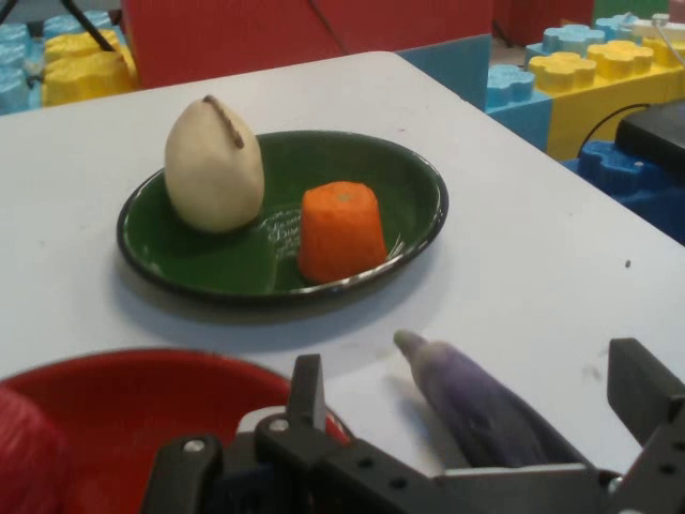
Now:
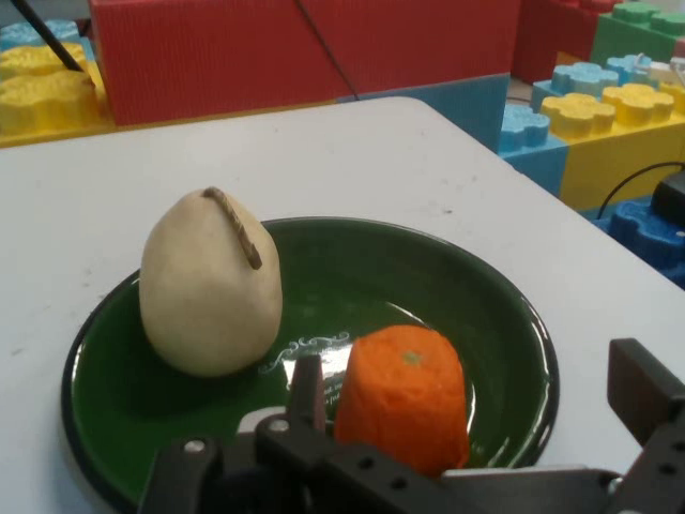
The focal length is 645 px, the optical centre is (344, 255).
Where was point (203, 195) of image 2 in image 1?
[203, 100]
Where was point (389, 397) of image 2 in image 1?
[324, 215]
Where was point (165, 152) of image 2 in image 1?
[184, 101]
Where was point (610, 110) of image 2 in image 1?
[592, 65]
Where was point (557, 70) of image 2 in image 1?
[546, 32]
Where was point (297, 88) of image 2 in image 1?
[298, 55]
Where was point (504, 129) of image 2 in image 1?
[490, 85]
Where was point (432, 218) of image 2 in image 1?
[389, 135]
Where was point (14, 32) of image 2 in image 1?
[55, 24]
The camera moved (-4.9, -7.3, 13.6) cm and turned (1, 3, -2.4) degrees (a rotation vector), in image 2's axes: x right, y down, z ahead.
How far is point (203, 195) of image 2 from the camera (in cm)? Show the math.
Same point in image 1: (203, 100)
Lens distortion: small
Without the rotation = (203, 100) rotated by (-1, -3, 2.4) degrees = (174, 103)
Disparity in y = 103 - 195 = -92 px
Pixels from centre = 103 - 255 = -152 px
Depth = (focal length · move down - pixels from centre · move ahead) / disparity = (645 · (-7.3) - (-152) · 13.6) / (-92) = (-4708.5 - (-2067.2)) / (-92) = -2641.3 / (-92) = 28.7 cm
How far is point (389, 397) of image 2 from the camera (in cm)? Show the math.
Same point in image 1: (324, 215)
Lens distortion: small
Without the rotation = (324, 215) rotated by (-1, -3, 2.4) degrees = (292, 225)
Disparity in y = 225 - 397 = -172 px
Pixels from centre = 225 - 255 = -30 px
Depth = (focal length · move down - pixels from centre · move ahead) / disparity = (645 · (-7.3) - (-30) · 13.6) / (-172) = (-4708.5 - (-408)) / (-172) = -4300.5 / (-172) = 25.0 cm
